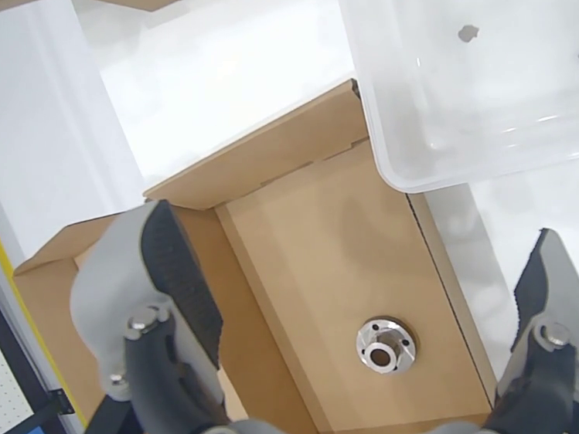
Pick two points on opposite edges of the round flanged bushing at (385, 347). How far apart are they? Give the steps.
Actual size ≈ 4.9 cm
Edge pixels: (381, 317), (390, 374)
Size in pixels = √((390 - 381)² + (374 - 317)²) = 58 px
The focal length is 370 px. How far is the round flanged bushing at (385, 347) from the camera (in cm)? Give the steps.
Depth = focal length · actual size / size in pixels = 370 · 4.9 / 58 = 31.3 cm
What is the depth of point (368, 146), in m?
0.30
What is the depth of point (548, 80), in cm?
24.9
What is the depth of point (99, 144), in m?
1.06
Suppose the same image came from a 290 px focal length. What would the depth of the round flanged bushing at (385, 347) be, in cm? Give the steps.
Depth = focal length · actual size / size in pixels = 290 · 4.9 / 58 = 24.5 cm
